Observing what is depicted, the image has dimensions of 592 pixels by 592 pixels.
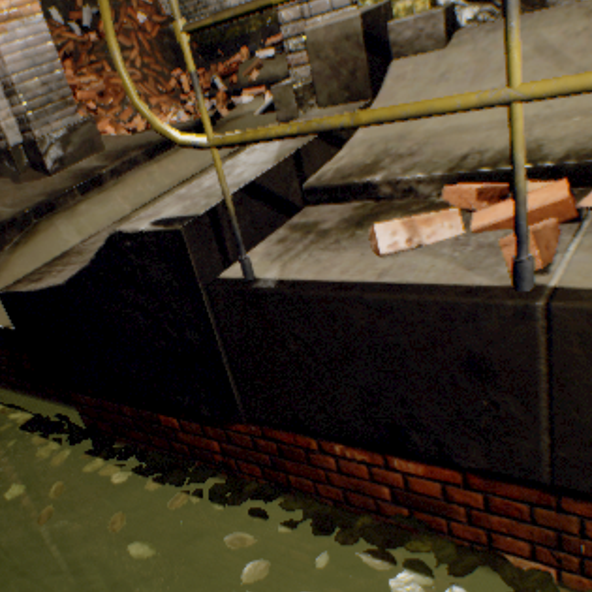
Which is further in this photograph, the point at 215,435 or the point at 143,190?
the point at 143,190

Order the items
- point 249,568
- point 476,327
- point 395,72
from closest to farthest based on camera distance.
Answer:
point 476,327 < point 249,568 < point 395,72

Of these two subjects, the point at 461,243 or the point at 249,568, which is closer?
the point at 461,243

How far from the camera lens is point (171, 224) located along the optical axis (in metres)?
2.42

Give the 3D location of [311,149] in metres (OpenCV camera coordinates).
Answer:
(0.05, -0.71, 3.12)

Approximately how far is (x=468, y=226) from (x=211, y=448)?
171 centimetres

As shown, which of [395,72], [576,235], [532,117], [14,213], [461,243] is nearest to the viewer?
[576,235]

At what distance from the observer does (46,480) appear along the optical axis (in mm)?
5326

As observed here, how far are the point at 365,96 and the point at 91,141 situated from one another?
4.14 metres

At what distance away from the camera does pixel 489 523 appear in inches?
95.2

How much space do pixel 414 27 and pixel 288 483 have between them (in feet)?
8.51

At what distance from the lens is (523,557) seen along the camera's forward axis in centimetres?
242

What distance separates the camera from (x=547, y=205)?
7.33 ft

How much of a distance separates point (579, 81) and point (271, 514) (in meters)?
2.44

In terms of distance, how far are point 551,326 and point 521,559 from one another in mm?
1111

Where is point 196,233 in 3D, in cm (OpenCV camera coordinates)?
(-42, -24, 243)

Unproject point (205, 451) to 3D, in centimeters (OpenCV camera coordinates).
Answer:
(-51, 87, 323)

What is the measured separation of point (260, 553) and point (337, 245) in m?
1.99

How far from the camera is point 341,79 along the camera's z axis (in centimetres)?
366

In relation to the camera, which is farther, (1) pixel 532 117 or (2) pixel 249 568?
(1) pixel 532 117

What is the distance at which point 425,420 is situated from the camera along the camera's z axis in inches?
88.1

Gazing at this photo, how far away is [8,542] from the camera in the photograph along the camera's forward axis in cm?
652

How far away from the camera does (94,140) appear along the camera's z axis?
6755mm
